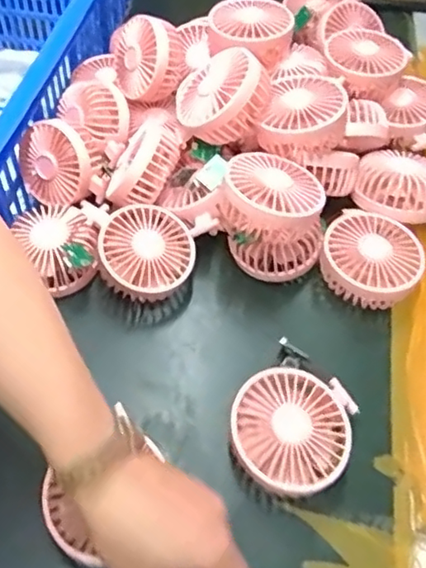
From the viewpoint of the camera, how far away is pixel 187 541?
35.1cm

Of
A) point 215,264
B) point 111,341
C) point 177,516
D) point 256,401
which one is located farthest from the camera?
point 215,264

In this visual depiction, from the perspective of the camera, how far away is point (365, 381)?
52.6 cm

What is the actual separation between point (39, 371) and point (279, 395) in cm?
20.7

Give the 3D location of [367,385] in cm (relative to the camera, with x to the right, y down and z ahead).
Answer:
(12.9, 8.2, 52.5)

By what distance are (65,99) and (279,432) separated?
15.20 inches

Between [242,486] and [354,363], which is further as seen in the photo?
[354,363]

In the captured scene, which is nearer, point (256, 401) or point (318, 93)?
point (256, 401)

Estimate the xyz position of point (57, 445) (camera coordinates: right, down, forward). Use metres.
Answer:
(-0.087, 0.087, 0.330)

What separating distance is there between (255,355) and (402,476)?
146mm

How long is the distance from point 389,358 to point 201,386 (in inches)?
6.49

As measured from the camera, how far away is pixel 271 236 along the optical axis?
1.647 feet

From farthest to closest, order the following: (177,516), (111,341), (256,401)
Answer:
(111,341) → (256,401) → (177,516)

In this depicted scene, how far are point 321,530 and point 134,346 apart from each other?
201 mm

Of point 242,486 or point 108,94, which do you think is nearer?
point 242,486

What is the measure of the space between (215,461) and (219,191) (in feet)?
0.743

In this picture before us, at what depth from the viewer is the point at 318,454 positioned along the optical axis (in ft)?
1.485

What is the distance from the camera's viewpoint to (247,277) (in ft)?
1.877

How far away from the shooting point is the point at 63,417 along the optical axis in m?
0.330

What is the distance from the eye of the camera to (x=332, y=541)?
462 mm

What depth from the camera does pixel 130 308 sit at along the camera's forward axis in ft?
1.789

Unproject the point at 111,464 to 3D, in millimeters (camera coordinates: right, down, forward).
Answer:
(-59, 100, 344)

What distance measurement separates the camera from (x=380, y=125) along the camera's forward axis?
0.575 meters
